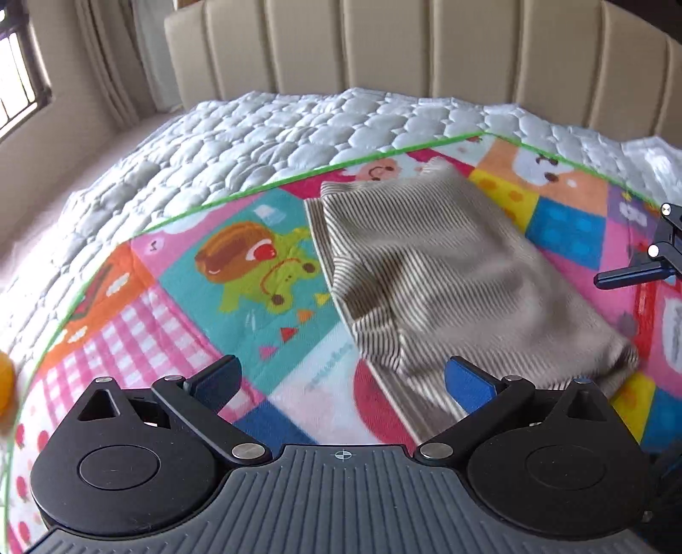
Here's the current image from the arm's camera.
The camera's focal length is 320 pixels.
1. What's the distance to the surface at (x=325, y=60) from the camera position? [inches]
That's 23.2in.
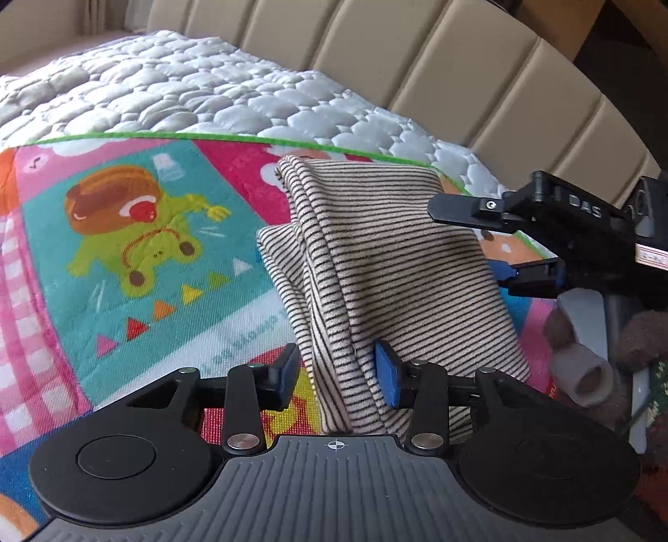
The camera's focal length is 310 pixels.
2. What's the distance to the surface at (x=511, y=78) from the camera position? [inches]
That's 17.3in.
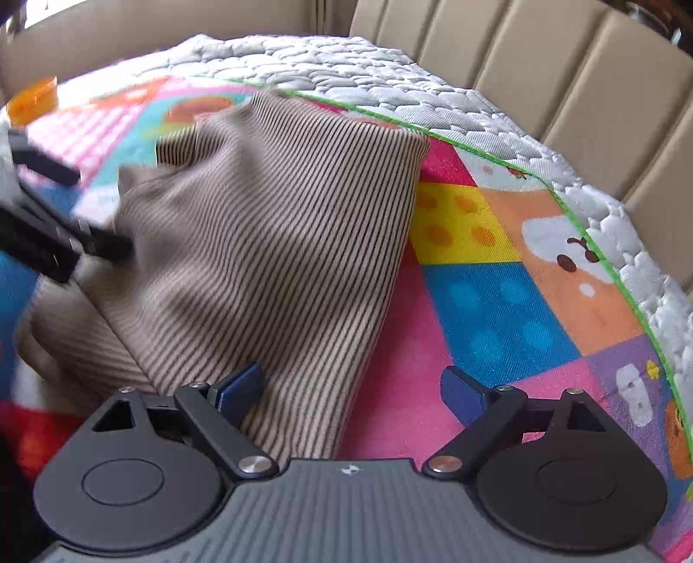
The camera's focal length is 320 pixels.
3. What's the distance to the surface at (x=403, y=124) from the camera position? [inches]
That's 13.5in.
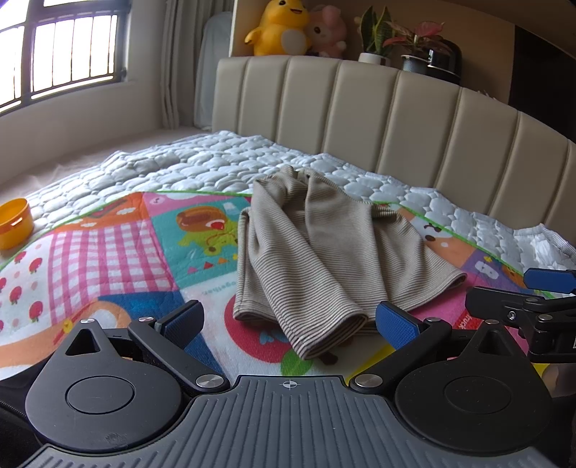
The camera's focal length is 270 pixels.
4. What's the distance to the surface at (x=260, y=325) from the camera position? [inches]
That's 11.3in.
